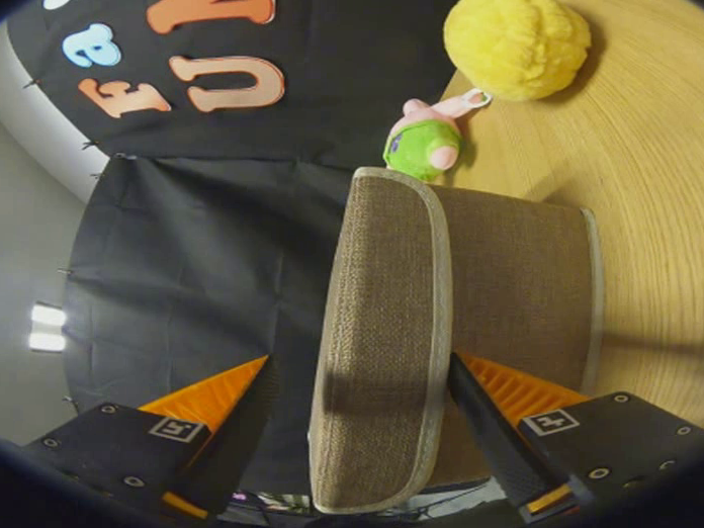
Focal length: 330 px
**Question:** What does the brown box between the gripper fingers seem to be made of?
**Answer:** It seems to be covered in a coarse woven fabric with a lighter trim along its edges.

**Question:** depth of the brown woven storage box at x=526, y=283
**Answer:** 16.9 centimeters.

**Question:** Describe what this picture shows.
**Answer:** A gripper with orange and black fingers is positioned around a brown fabric box, with a fluffy yellow object and a small pink and green plush toy nearby on a wood-grain surface in front of a black backdrop.

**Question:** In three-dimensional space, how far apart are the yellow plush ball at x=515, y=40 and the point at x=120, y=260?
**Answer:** 117.2 centimeters.

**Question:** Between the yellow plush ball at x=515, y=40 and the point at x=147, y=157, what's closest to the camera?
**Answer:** The yellow plush ball at x=515, y=40.

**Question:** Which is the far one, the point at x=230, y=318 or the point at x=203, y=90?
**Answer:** The point at x=230, y=318.

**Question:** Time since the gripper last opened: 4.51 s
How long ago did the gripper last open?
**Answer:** 4.51 s ago

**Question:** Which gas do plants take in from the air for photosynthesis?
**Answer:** Carbon dioxide

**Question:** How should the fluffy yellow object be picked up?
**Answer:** Gently, with a light squeeze.

